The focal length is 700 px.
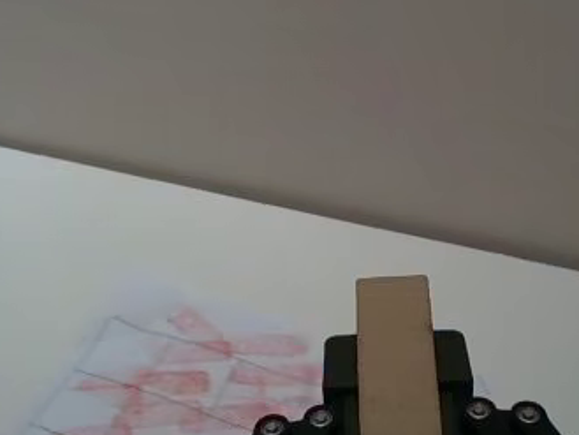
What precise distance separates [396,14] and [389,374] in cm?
22.4

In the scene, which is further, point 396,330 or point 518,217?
point 518,217

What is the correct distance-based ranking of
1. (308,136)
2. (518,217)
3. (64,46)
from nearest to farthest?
(518,217) < (308,136) < (64,46)

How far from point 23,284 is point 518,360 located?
11.08 inches

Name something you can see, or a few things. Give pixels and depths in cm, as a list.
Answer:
- stamp [395, 388]: 15.4 cm

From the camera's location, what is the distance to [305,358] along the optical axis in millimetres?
364

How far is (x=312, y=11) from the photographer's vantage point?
354mm

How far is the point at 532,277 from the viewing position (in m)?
0.383

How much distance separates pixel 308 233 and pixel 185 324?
9.4 centimetres

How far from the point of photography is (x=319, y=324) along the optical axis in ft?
1.242

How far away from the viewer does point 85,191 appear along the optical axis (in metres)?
0.481

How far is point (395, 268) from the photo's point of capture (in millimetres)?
400

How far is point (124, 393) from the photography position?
1.190 feet

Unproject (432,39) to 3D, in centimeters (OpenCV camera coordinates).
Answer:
(7.1, -8.8, 33.4)

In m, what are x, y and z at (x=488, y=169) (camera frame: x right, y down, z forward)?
(0.109, -0.026, 0.369)

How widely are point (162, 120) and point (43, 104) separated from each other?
9.7cm

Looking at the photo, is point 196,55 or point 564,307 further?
point 196,55

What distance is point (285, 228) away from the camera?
0.437 m
